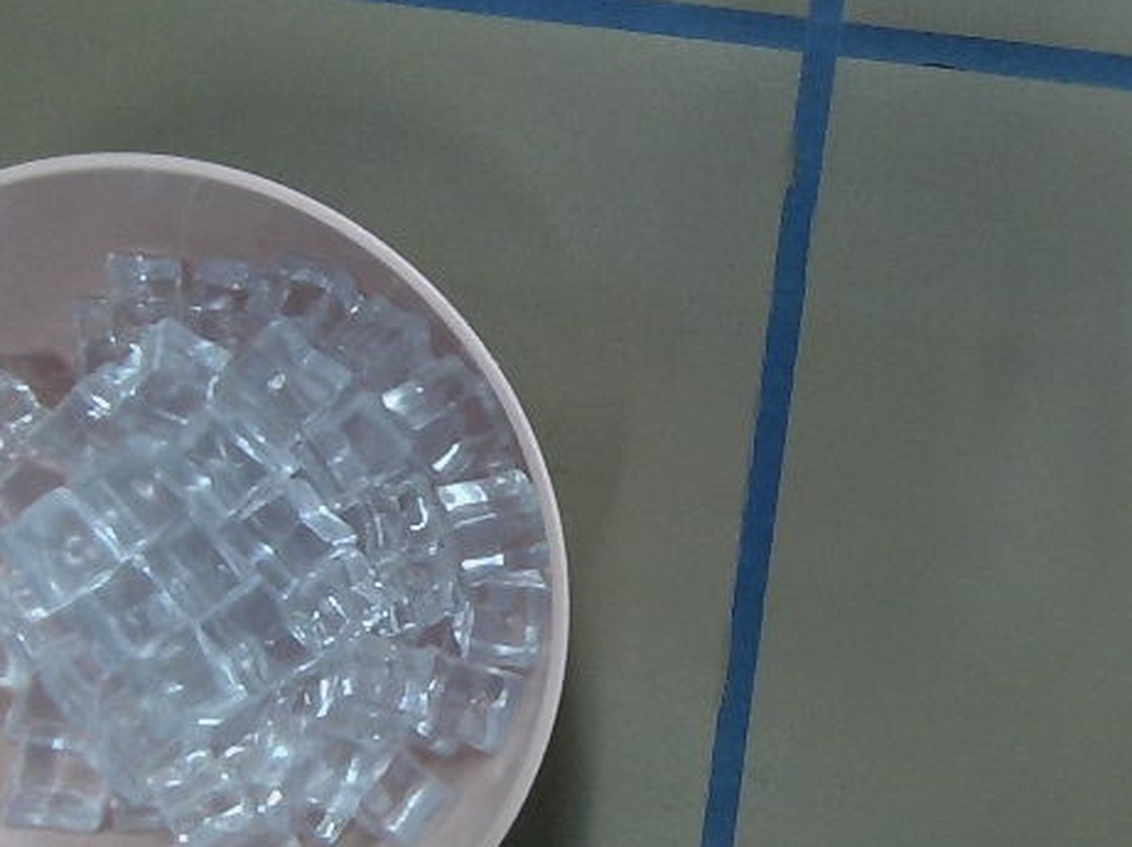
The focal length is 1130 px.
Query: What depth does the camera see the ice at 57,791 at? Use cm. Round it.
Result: 31 centimetres
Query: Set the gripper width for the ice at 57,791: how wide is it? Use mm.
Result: 25 millimetres
